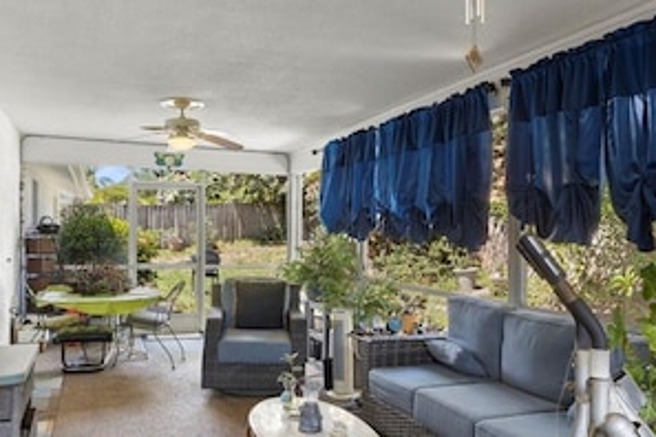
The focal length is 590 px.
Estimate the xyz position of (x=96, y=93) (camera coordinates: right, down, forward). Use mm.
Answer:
(-1838, -975, 4593)

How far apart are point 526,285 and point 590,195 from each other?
906 mm

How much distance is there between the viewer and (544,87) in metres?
3.40

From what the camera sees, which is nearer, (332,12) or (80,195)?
(332,12)

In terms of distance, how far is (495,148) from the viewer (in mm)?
4138

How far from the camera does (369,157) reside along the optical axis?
5.47m

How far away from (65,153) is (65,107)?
171 cm

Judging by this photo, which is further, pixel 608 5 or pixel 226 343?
pixel 226 343

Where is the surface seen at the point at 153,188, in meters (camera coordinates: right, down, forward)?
(-2.16, -0.36, 7.16)

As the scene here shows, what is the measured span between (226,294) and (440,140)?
2.18 metres

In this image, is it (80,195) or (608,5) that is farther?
(80,195)

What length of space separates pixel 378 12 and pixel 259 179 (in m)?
5.07

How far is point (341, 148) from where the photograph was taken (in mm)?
5988

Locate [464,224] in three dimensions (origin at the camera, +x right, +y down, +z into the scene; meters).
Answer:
(0.94, 0.05, 4.20)

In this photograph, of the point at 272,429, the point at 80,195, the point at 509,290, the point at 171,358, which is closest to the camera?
the point at 272,429

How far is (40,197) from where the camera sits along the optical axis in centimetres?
716

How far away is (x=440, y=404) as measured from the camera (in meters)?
3.12

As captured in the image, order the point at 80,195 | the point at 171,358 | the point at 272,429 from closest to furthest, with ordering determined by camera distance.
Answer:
the point at 272,429
the point at 171,358
the point at 80,195

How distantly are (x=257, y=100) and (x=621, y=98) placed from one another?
2.80m

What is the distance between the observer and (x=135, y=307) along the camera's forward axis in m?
5.03

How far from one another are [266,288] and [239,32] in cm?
244

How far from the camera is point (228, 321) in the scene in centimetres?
497

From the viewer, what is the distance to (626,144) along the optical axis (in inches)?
114
